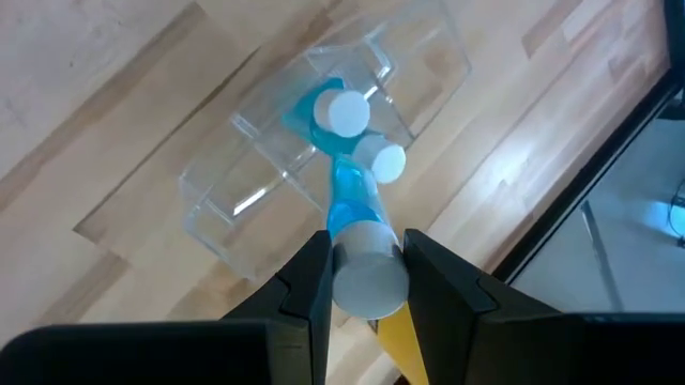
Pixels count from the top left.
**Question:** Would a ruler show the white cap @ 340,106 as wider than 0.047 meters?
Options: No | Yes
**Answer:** No

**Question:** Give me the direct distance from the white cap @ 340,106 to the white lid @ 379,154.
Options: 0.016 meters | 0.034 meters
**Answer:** 0.034 meters

